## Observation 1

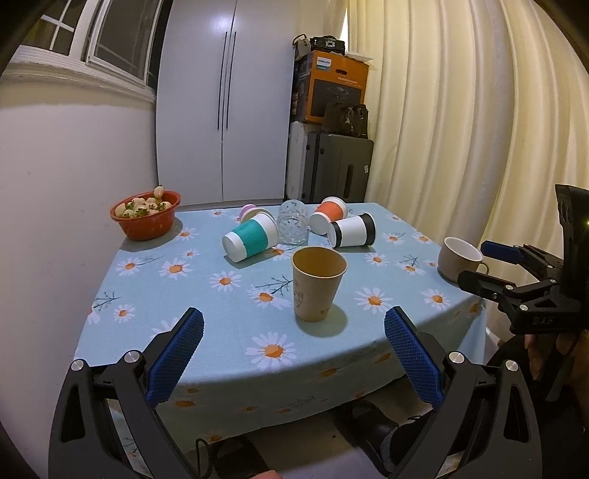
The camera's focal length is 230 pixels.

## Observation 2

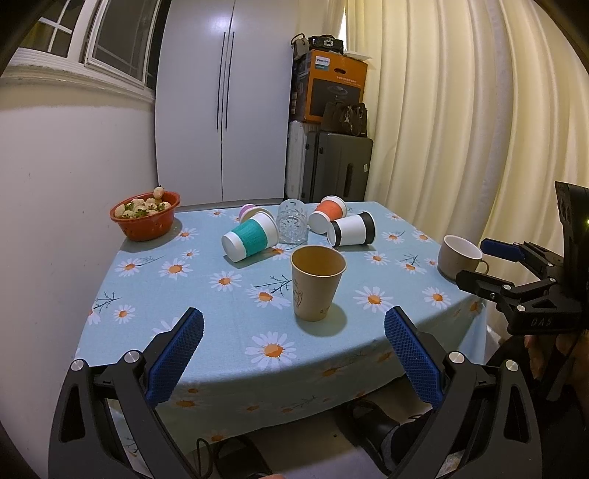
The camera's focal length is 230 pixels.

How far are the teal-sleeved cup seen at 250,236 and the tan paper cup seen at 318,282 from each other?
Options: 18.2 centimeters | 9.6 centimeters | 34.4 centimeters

18.2 centimeters

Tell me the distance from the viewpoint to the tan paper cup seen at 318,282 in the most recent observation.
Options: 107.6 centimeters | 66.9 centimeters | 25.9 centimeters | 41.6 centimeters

25.9 centimeters

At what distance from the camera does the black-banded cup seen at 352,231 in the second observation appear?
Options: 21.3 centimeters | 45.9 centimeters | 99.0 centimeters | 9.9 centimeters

45.9 centimeters

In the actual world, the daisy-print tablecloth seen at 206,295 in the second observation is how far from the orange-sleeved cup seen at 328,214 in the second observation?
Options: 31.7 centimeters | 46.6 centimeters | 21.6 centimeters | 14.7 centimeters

31.7 centimeters

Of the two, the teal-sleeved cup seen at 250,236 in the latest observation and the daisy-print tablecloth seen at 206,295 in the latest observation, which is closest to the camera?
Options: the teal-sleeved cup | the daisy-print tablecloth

the daisy-print tablecloth

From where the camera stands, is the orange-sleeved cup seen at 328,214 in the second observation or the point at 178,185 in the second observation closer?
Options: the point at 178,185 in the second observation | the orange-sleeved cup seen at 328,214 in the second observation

the orange-sleeved cup seen at 328,214 in the second observation

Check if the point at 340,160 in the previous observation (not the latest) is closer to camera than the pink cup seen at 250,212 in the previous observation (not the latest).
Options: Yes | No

No

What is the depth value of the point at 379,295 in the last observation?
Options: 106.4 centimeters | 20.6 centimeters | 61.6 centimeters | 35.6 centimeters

35.6 centimeters

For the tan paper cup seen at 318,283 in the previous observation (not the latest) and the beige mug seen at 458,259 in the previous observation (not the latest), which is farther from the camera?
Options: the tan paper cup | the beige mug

the beige mug

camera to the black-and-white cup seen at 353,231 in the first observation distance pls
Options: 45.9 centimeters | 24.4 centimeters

45.9 centimeters

